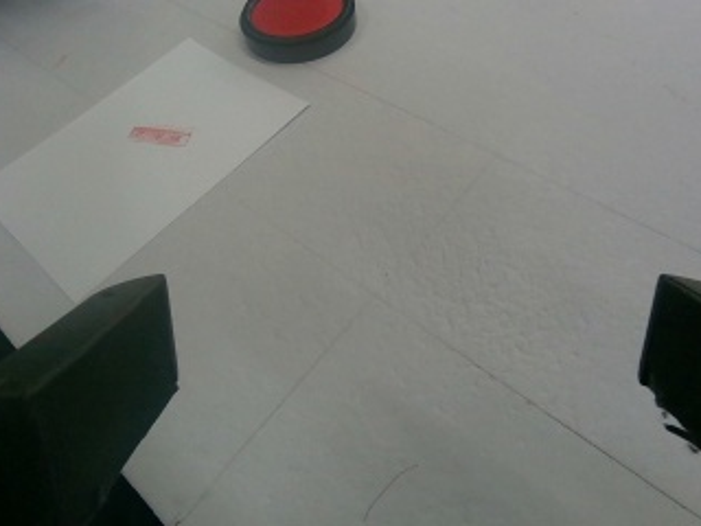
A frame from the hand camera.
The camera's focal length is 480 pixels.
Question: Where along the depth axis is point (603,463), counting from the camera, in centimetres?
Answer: 15.1 centimetres.

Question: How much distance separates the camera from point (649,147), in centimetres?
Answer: 21.3 centimetres.

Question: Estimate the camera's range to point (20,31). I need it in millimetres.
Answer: 324 millimetres.

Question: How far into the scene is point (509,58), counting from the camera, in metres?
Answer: 0.255 metres.

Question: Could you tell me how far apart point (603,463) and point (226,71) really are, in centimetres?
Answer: 26.5 centimetres.

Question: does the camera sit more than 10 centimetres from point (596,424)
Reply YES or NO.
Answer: YES.

